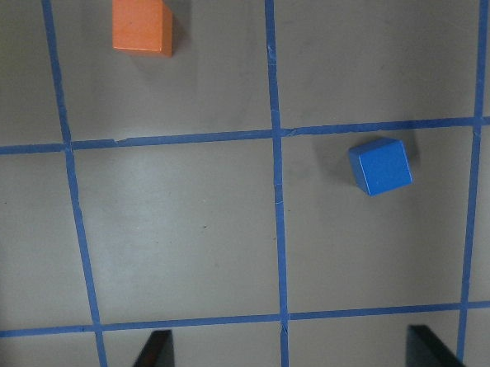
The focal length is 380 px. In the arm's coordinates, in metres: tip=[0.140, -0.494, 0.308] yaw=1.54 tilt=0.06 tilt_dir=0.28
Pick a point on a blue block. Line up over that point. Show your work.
Blue block: at (379, 161)
Going straight down, the gripper lands at: (266, 205)
Offset right in the picture ≈ 0.120 m
Offset up in the picture ≈ 0.054 m
Picture right, in the arm's axes = (cos(yaw), sin(yaw)) = (cos(1.54), sin(1.54)) = (0.031, 1.000)
Picture up, in the arm's axes = (-sin(yaw), cos(yaw)) = (-1.000, 0.031)
Move = offset right · picture right + offset up · picture up = 0.120 · (0.031, 1.000) + 0.054 · (-1.000, 0.031) = (-0.050, 0.122) m
Target = tip + move = (0.140, -0.494) + (-0.050, 0.122) = (0.090, -0.372) m
Distance to move = √((-0.050)² + 0.122²) = 0.132 m
Lined up to begin with (within 0.02 m)? 0.132 ≥ 0.02, so no
